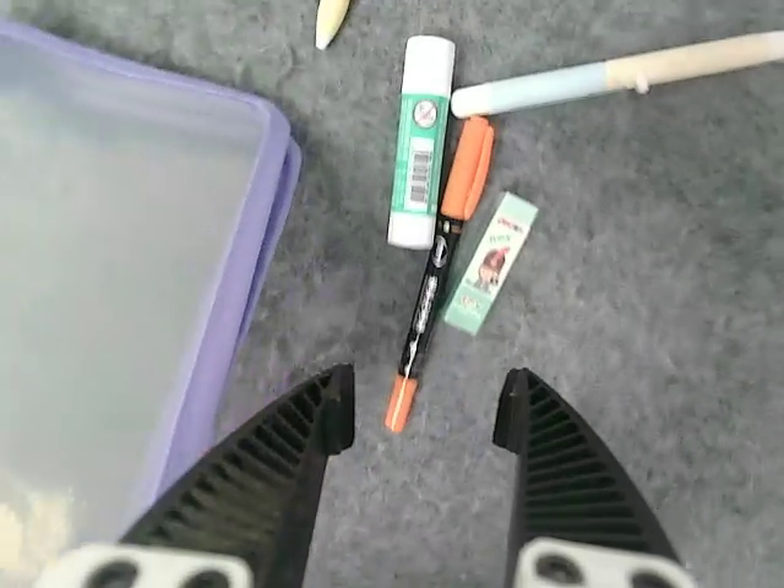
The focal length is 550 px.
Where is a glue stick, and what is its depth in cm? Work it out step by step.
Position in the image: (429, 67)
Edge pixels: (411, 247), (431, 35)
Apparent size = √((431 - 411)² + (247 - 35)²) = 213 px
Physical size ≈ 8.4 cm
Distance = focal length · physical size / apparent size = 550 · 8.4 / 213 = 21.7 cm
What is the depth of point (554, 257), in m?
0.247
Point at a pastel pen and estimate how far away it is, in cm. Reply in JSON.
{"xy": [638, 72], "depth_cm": 22.6}
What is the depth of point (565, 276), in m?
0.248
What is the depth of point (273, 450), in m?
0.101
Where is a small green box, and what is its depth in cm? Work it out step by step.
Position in the image: (507, 232)
Edge pixels: (457, 327), (524, 199)
Apparent size = √((524 - 457)² + (327 - 199)²) = 144 px
Physical size ≈ 6.1 cm
Distance = focal length · physical size / apparent size = 550 · 6.1 / 144 = 23.3 cm
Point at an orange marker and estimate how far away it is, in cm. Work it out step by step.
Position in the image: (474, 147)
Edge pixels: (395, 432), (484, 119)
Apparent size = √((484 - 395)² + (432 - 119)²) = 325 px
Physical size ≈ 14.2 cm
Distance = focal length · physical size / apparent size = 550 · 14.2 / 325 = 24.0 cm
